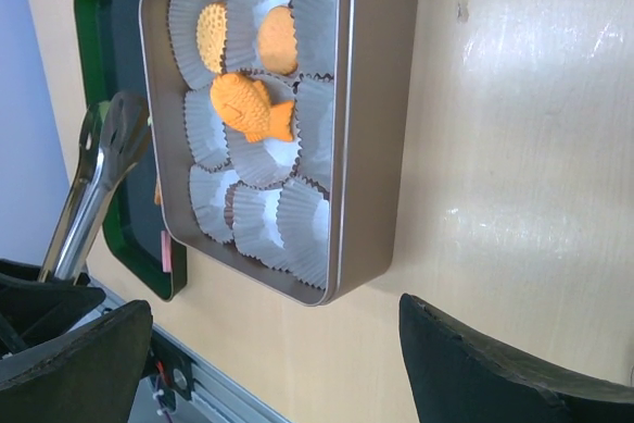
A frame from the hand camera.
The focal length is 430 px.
Question: Are the robot's fingers to the right of the orange fish? Return a boolean.
Answer: true

Question: is the round orange cookie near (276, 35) farther than 20 inches from the gripper fingertips, measured straight-line? Return a boolean.
Answer: false

Question: In this photo, which way must the orange fish travel vertically to reach the round orange cookie: up or down?
Answer: up

